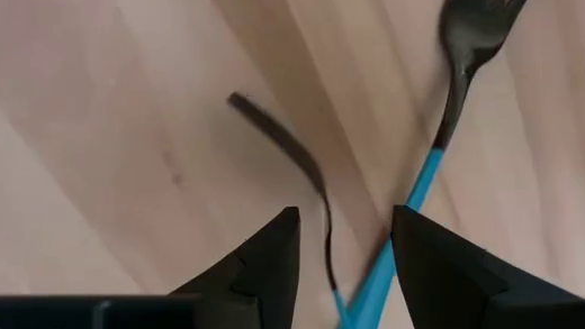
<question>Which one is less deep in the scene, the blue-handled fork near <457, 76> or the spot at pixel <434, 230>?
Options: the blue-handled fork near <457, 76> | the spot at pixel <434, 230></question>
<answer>the spot at pixel <434, 230></answer>
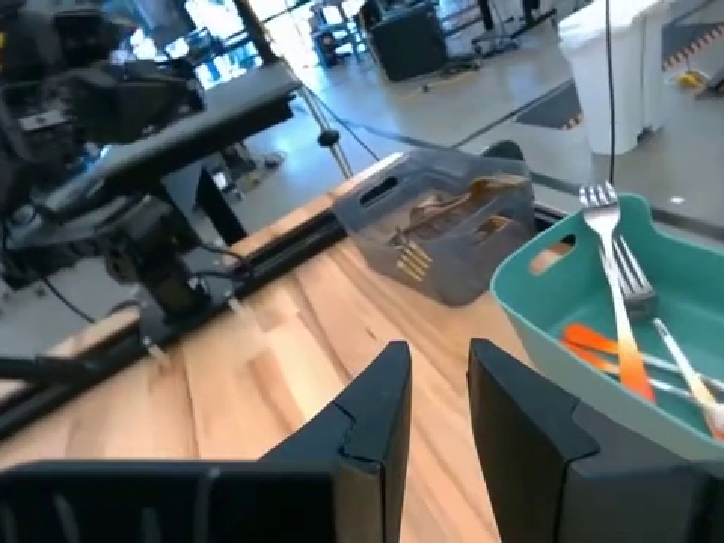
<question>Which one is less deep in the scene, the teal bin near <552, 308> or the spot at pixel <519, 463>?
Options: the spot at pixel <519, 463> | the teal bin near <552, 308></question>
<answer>the spot at pixel <519, 463></answer>
